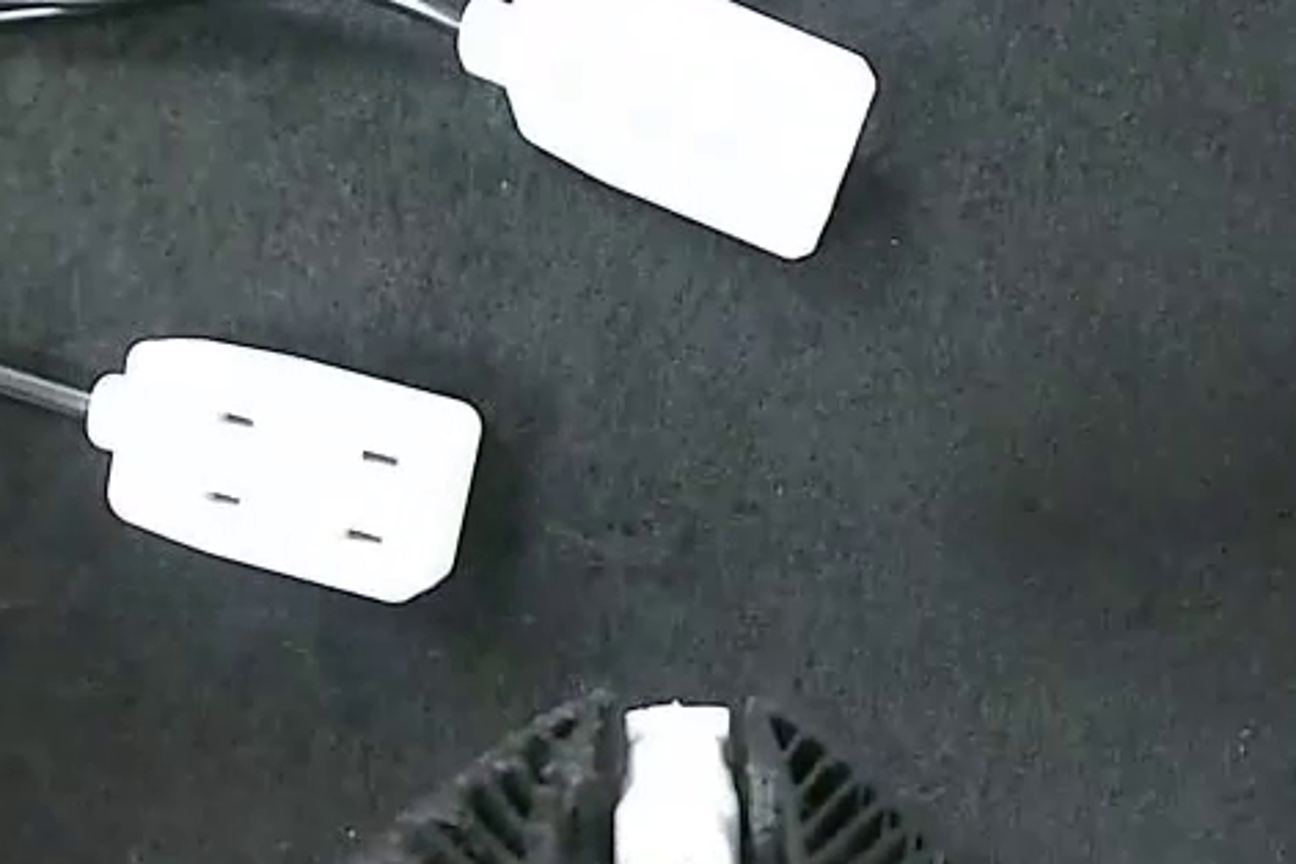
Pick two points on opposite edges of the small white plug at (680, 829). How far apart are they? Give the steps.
Actual span ≈ 1.2 cm
Endpoints: (614, 829), (741, 829)
Span in the image = 741 - 614 = 127 px
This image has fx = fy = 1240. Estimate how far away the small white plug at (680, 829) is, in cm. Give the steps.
Depth = focal length · actual span / span in the image = 1240 · 1.2 / 127 = 11.7 cm
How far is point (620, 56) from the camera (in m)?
0.164
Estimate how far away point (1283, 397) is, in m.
0.199
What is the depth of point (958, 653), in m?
0.206
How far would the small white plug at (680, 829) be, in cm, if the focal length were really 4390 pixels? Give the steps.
Depth = focal length · actual span / span in the image = 4390 · 1.2 / 127 = 41.5 cm
